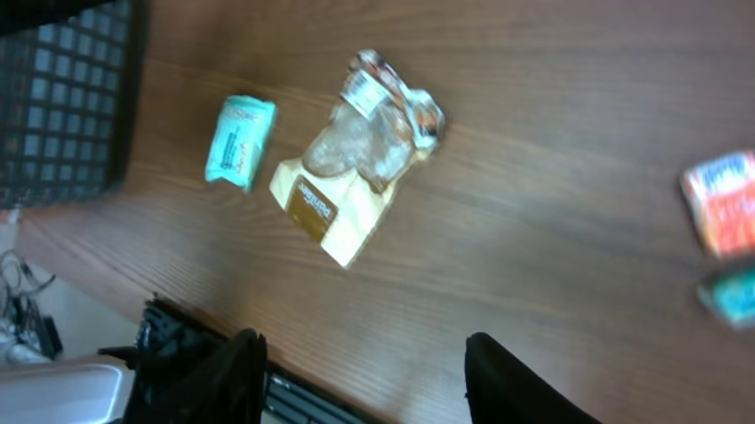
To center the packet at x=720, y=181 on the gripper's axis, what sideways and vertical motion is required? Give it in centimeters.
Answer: In the tool frame, pointing the fingers straight at the packet at x=720, y=181 calls for a shift of 29.8 cm to the right and 4.3 cm down.
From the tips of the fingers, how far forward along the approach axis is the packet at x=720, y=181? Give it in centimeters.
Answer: 23.9 cm or so.
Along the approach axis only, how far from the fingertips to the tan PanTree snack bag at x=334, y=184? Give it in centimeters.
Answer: About 35.6 cm, forward only.
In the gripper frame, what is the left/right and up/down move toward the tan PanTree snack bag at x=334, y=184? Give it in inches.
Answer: You'd move 2.0 in to the left and 3.5 in down.
